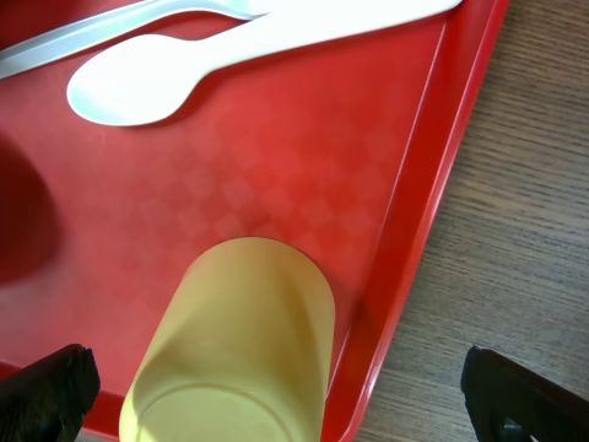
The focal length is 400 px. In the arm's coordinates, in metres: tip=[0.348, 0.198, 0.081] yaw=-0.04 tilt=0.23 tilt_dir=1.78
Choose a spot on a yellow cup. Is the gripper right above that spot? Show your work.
Yellow cup: at (230, 384)
Spot straight below the gripper: (284, 311)
Gap right in the picture ≈ -0.012 m
Gap up in the picture ≈ -0.006 m
Picture right, in the arm's axes = (cos(yaw), sin(yaw)) = (cos(-0.04), sin(-0.04)) = (0.999, -0.040)
Picture up, in the arm's axes = (-sin(yaw), cos(yaw)) = (0.040, 0.999)
Move = gap right × picture right + gap up × picture up = -0.012 × (0.999, -0.040) + (-0.006) × (0.040, 0.999) = (-0.012, -0.006) m
Goal = tip + move = (0.348, 0.198) + (-0.012, -0.006) = (0.336, 0.192) m
Length of the move = √((-0.012)² + (-0.006)²) = 0.013 m
Lined up (within 0.02 m)? 0.013 < 0.02, so yes
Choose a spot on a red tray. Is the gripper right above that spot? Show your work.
Red tray: at (301, 155)
Spot straight below the gripper: (284, 311)
Gap right in the picture ≈ 0.004 m
Gap up in the picture ≈ 0.045 m
Picture right, in the arm's axes = (cos(yaw), sin(yaw)) = (cos(-0.04), sin(-0.04)) = (0.999, -0.040)
Picture up, in the arm's axes = (-sin(yaw), cos(yaw)) = (0.040, 0.999)
Move = gap right × picture right + gap up × picture up = 0.004 × (0.999, -0.040) + 0.045 × (0.040, 0.999) = (0.006, 0.045) m
Goal = tip + move = (0.348, 0.198) + (0.006, 0.045) = (0.354, 0.243) m
Length of the move = √(0.006² + 0.045²) = 0.045 m
Lined up (within 0.02 m)? 0.045 ≥ 0.02, so no
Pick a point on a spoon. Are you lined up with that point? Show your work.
Spoon: at (134, 84)
Spot straight below the gripper: (284, 311)
Gap right in the picture ≈ -0.064 m
Gap up in the picture ≈ 0.074 m
Picture right, in the arm's axes = (cos(yaw), sin(yaw)) = (cos(-0.04), sin(-0.04)) = (0.999, -0.040)
Picture up, in the arm's axes = (-sin(yaw), cos(yaw)) = (0.040, 0.999)
Move = gap right × picture right + gap up × picture up = -0.064 × (0.999, -0.040) + 0.074 × (0.040, 0.999) = (-0.061, 0.076) m
Goal = tip + move = (0.348, 0.198) + (-0.061, 0.076) = (0.287, 0.274) m
Length of the move = √((-0.061)² + 0.076²) = 0.097 m
Lined up (within 0.02 m)? 0.097 ≥ 0.02, so no
